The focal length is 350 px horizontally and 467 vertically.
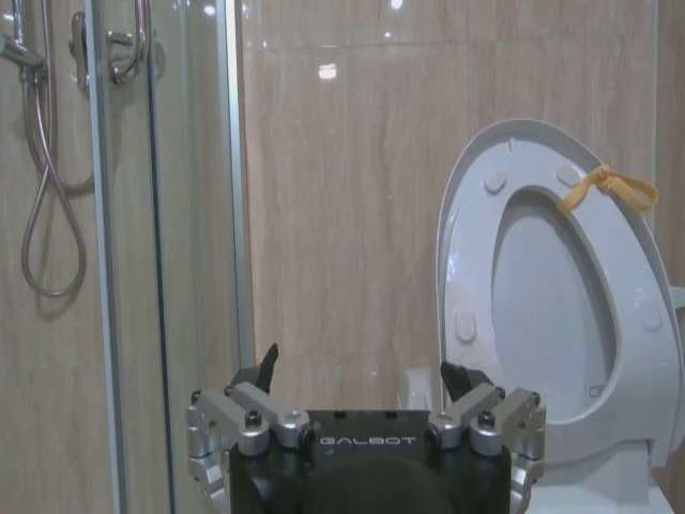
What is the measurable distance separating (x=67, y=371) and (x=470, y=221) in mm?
1062

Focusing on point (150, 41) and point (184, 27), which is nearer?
point (150, 41)

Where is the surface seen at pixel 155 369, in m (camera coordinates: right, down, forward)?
(-0.288, 0.123, 0.536)

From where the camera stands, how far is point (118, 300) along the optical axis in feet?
1.619

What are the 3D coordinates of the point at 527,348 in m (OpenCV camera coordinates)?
(0.340, 0.118, 0.644)

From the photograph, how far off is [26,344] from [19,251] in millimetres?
189

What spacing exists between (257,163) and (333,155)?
20.2 cm

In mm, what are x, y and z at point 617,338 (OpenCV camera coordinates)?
(454, 94, 573)

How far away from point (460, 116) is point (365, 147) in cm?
25.7

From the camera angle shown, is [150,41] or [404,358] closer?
[150,41]

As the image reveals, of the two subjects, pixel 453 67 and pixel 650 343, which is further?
pixel 453 67

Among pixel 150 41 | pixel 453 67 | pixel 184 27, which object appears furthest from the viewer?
pixel 453 67

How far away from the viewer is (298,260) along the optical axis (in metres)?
0.935

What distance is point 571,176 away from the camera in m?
0.628

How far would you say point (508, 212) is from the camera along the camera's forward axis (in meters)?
0.652

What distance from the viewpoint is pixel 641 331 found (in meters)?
0.563

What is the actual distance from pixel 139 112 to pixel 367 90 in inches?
22.23

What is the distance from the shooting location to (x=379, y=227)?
0.930 metres

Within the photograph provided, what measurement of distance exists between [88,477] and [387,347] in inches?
33.53

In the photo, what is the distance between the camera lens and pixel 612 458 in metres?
0.593

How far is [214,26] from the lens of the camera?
0.863 m

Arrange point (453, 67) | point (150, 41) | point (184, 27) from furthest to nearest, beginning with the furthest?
point (453, 67)
point (184, 27)
point (150, 41)

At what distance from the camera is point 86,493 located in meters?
0.949
